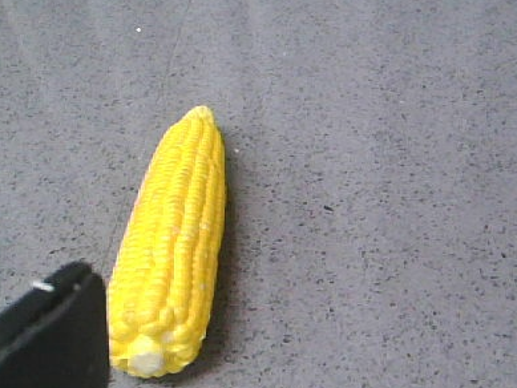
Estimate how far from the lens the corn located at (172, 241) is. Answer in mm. 303mm
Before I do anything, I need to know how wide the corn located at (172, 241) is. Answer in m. 0.046m
